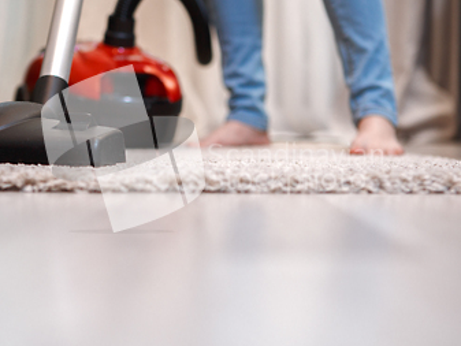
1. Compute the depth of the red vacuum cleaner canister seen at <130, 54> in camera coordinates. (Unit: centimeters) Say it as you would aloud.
one hundred twenty centimetres
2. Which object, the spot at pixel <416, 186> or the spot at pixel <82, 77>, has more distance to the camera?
the spot at pixel <82, 77>
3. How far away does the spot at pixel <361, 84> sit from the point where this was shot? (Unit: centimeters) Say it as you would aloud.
one hundred seventeen centimetres
